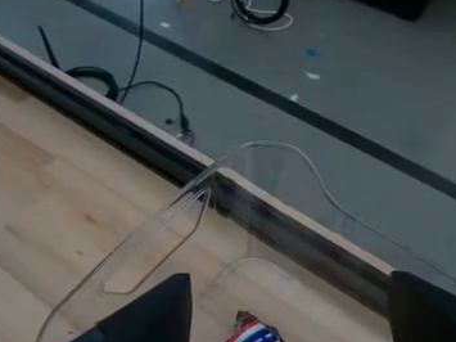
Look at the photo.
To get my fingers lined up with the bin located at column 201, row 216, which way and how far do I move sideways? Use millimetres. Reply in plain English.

To line the gripper up with the bin located at column 201, row 216, it needs to move 42 millimetres to the left.

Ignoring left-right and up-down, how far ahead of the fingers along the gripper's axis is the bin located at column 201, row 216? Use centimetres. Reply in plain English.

Moving straight along its axis, the tool tip reaches the level of the bin located at column 201, row 216 after 20.9 centimetres.

